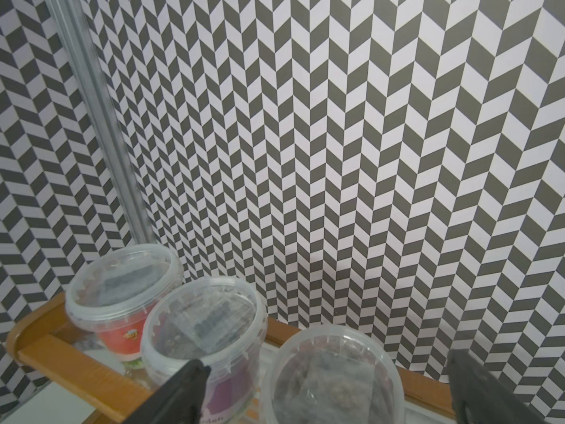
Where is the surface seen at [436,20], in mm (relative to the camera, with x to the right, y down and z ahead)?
(142, -165, 233)

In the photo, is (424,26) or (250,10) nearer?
(424,26)

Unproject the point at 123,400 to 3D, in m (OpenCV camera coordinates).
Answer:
(-0.106, 0.119, 0.189)

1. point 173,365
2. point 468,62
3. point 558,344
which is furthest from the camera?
point 558,344

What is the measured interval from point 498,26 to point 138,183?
0.612m

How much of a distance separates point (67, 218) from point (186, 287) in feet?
1.655

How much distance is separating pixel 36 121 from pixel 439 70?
1.953 ft

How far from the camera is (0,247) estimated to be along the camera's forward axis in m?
0.471

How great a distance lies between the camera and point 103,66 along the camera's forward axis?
47.8cm

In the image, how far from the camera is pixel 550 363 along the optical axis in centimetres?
31.4

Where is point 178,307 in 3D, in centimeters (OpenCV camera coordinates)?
(-6.4, 5.5, 17.1)

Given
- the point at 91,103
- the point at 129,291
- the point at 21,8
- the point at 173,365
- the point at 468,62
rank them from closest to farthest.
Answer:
1. the point at 173,365
2. the point at 129,291
3. the point at 468,62
4. the point at 21,8
5. the point at 91,103

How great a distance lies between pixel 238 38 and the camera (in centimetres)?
33.2

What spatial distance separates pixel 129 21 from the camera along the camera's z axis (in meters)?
0.405

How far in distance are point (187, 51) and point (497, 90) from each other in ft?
1.229

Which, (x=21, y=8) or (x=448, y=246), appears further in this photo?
(x=21, y=8)

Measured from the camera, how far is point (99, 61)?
478mm

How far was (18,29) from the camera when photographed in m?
0.423

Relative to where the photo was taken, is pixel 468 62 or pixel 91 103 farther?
pixel 91 103

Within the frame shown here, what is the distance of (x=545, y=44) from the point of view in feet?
0.676

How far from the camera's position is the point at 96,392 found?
0.635 feet

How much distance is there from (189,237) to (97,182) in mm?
211

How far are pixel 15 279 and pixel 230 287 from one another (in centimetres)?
53.2
